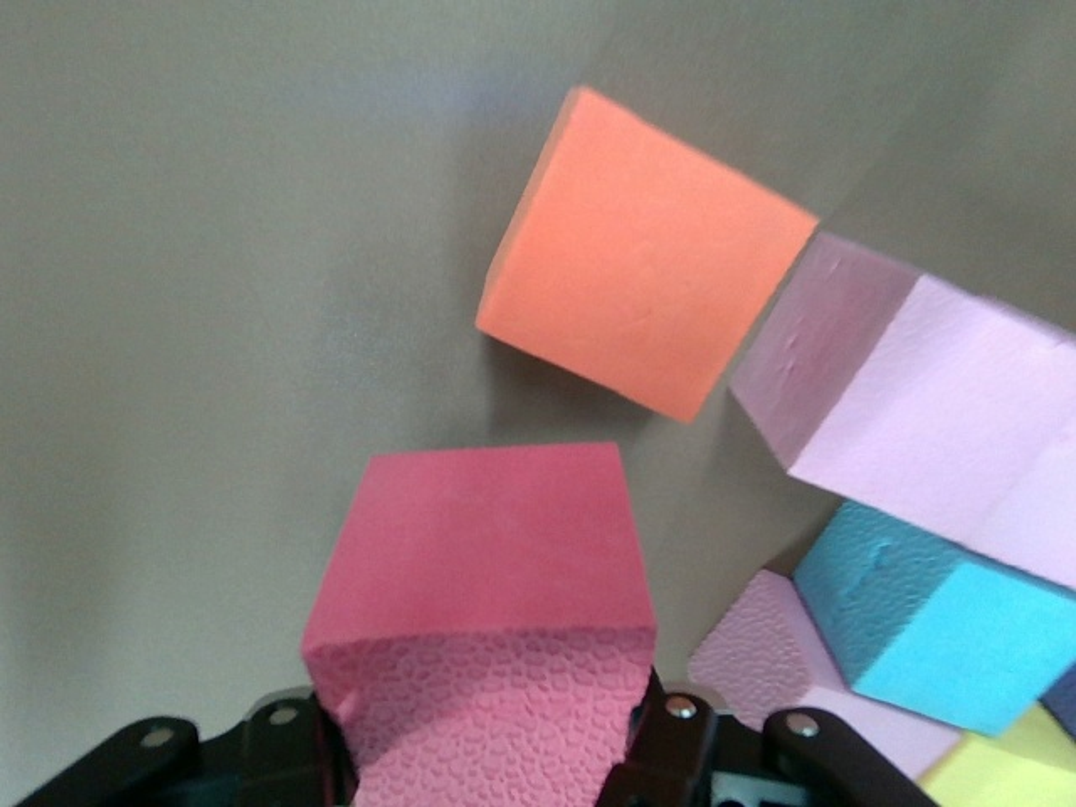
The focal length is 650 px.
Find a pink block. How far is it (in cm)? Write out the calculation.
Position in the image: (479, 634)
Opposite edges: (308, 625), (654, 625)
Apparent span = 654 − 308 = 346 px
True span ≈ 5.9 cm
Distance from the camera = focal length × true span / apparent span = 650 × 5.9 / 346 = 11.1 cm
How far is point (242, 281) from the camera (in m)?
0.214
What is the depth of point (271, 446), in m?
0.240
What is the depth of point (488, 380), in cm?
23.0
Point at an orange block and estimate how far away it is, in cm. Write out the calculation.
Position in the image: (644, 253)
Opposite edges: (573, 370), (697, 151)
Apparent span = √((697 − 573)² + (370 − 151)²) = 252 px
True span ≈ 5.7 cm
Distance from the camera = focal length × true span / apparent span = 650 × 5.7 / 252 = 14.7 cm
